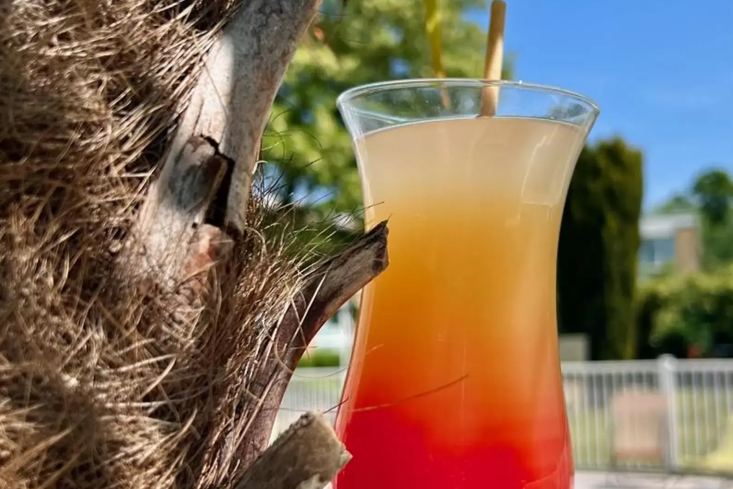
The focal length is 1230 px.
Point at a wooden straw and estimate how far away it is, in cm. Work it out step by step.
Location: (494, 57)
Endpoints: (488, 115), (498, 0)
Span in the image = √((498 - 488)² + (115 - 0)²) = 115 px
Physical span ≈ 3.6 cm
Depth = focal length · physical span / span in the image = 1230 · 3.6 / 115 = 38.5 cm
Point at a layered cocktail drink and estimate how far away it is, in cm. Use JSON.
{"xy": [452, 440], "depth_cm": 36.4}
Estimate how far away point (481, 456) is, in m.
0.36
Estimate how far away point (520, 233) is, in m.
0.38
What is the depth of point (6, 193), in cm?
22.3
